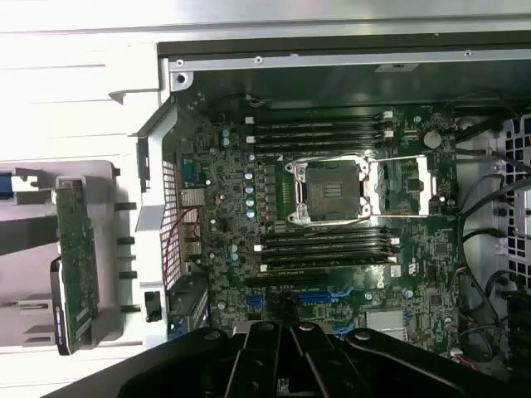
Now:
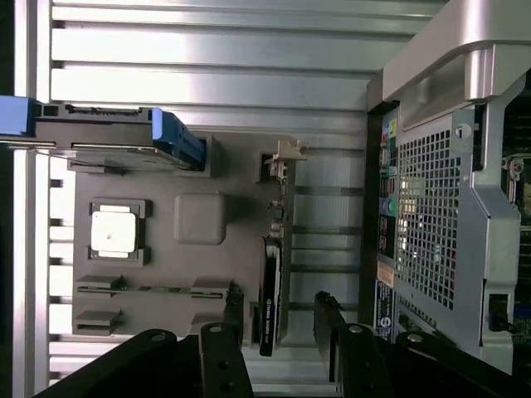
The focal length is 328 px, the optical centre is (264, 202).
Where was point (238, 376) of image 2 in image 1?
on the gripper
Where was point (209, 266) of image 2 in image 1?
[46, 280]
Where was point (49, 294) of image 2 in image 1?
out of view
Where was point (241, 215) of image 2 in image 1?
hidden
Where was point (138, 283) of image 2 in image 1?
out of view
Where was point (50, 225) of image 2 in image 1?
out of view
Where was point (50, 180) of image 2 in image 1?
out of view
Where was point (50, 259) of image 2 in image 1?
out of view
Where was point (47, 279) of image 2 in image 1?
out of view
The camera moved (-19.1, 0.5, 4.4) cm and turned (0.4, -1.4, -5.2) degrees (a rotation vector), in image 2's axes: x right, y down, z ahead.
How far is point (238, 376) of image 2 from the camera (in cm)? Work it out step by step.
In image 1: it moves with the camera, so can't triangulate
Depth ≈ 7.9 cm
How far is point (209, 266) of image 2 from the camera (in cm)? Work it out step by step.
In image 1: (46, 280)
Lens distortion: small
With the camera's turn undone = (46, 280) rotated by (-0.4, 1.4, 5.2) degrees = (51, 262)
Shift in x = 51 - 209 = -158 px
Pixels from centre = 51 - 264 = -213 px
Depth = (focal length · move right - pixels from centre · move ahead) / shift = (328 · (-19.1) - (-213) · 4.4) / (-158) = (-6264.8 - (-937.2)) / (-158) = -5327.6 / (-158) = 33.7 cm
